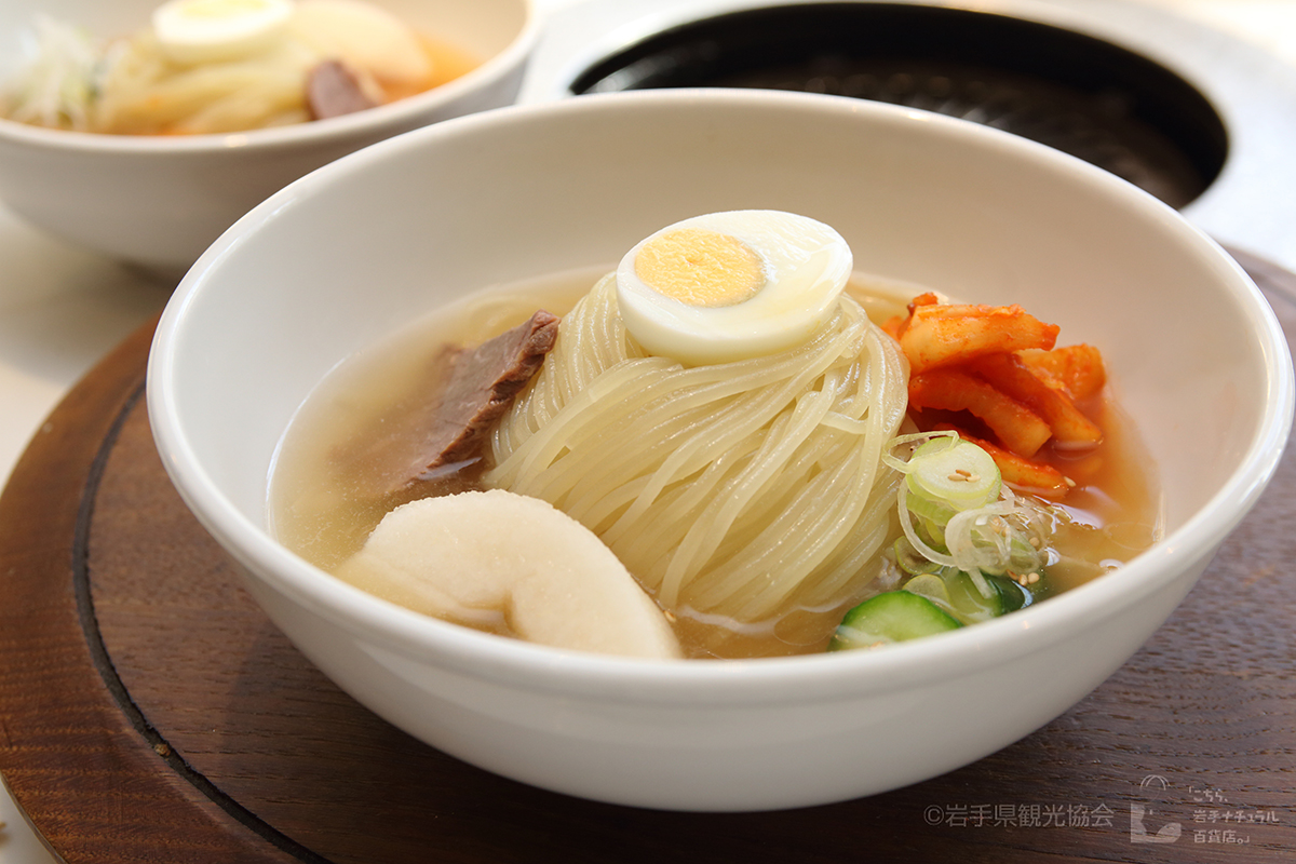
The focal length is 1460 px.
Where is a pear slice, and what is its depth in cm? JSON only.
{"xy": [510, 572], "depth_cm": 24.6}
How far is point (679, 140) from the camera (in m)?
0.330
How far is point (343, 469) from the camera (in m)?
0.299
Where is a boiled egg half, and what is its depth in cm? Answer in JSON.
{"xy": [732, 285], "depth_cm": 28.2}
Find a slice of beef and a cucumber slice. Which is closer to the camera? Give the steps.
Slice of beef: pixel (453, 410), depth ≈ 30.4 cm
Cucumber slice: pixel (890, 621), depth ≈ 24.6 cm
Comparison: 24.6 < 30.4
Closer to the camera: cucumber slice
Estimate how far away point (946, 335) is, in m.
0.285
